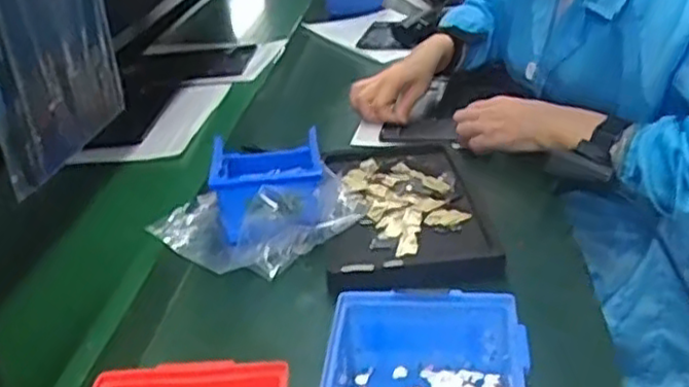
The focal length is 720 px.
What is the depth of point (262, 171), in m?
0.688
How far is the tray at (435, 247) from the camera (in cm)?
73.0
